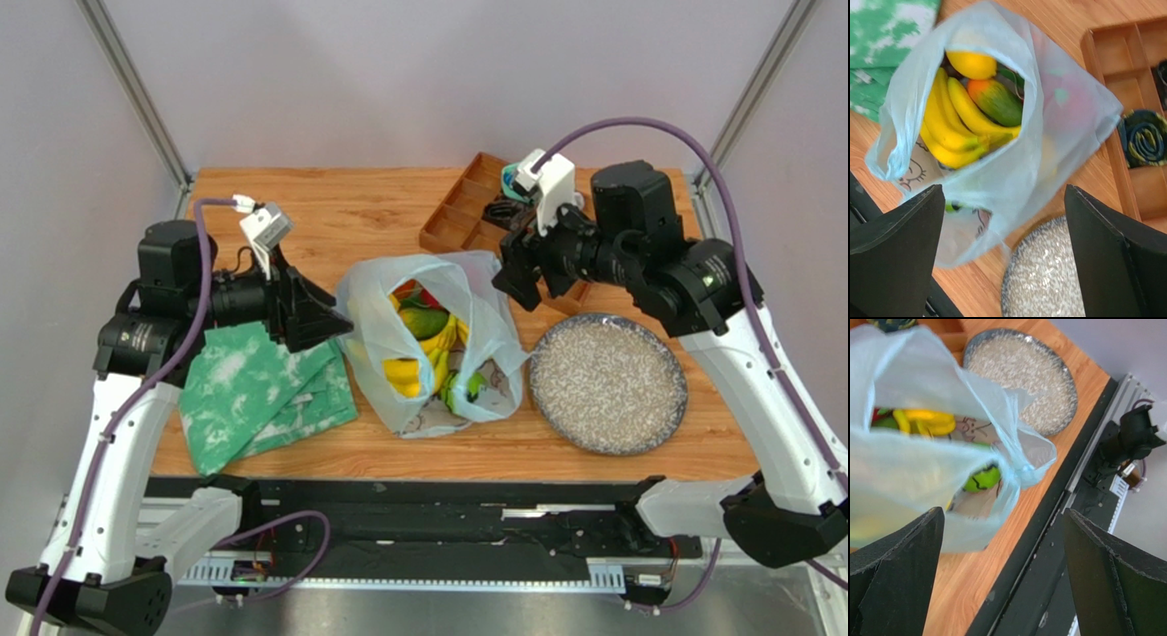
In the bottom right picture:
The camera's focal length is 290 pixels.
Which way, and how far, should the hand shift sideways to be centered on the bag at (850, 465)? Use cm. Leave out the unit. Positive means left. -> 14.4
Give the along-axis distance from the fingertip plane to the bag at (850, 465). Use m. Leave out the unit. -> 0.098
